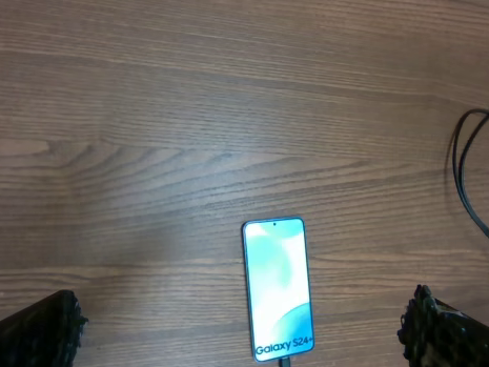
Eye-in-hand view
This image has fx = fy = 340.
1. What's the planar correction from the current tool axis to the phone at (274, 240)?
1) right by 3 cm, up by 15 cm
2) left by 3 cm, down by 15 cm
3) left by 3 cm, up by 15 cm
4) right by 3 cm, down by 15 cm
4
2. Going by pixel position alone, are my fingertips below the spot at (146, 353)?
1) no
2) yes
1
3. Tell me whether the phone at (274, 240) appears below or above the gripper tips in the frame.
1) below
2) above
2
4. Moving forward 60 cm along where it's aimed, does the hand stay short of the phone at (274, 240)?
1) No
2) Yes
1
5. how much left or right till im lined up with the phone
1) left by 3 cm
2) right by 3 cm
2
